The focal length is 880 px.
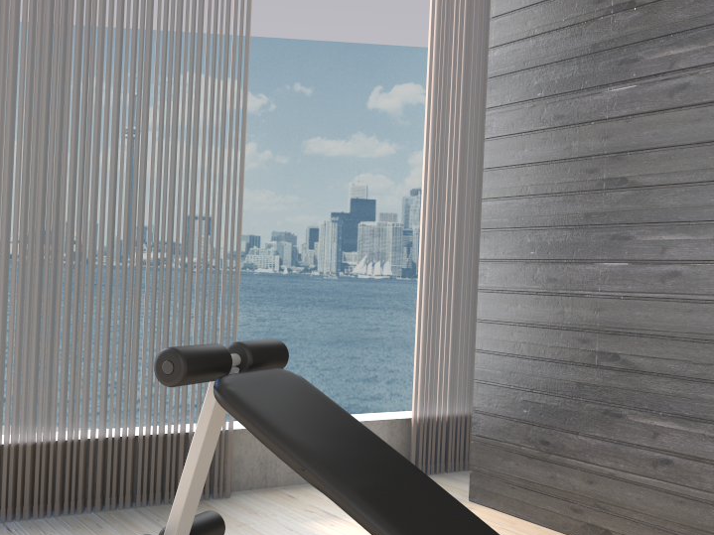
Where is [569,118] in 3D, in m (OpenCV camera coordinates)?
(0.80, -0.56, 3.31)

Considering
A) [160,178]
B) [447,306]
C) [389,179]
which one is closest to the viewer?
[160,178]

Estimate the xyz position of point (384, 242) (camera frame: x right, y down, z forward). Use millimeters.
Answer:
(1043, -928, 33033)

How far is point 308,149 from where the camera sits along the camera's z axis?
32.8 metres

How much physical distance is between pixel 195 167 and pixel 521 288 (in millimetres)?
1369

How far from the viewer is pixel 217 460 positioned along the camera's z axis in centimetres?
352

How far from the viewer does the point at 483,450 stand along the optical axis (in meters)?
3.61

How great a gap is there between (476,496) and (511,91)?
1667 millimetres

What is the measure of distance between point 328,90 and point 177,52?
30.1 meters

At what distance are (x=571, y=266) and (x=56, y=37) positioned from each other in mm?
2041

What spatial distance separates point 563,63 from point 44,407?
2299 mm

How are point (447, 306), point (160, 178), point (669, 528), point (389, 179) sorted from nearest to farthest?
point (669, 528)
point (160, 178)
point (447, 306)
point (389, 179)

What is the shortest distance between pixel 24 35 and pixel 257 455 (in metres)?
1.88

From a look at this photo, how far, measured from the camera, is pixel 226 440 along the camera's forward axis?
3633 millimetres

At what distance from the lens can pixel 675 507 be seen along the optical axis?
2849 mm

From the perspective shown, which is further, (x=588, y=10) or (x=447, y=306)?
(x=447, y=306)

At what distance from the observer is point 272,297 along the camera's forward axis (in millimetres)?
32675

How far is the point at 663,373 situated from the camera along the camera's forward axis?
2913mm

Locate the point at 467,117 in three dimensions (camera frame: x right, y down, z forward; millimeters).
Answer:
(529, -720, 4243)

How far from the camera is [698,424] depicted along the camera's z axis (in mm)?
2796

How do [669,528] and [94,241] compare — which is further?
[94,241]

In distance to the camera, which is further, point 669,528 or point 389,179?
point 389,179

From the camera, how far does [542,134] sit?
342 centimetres
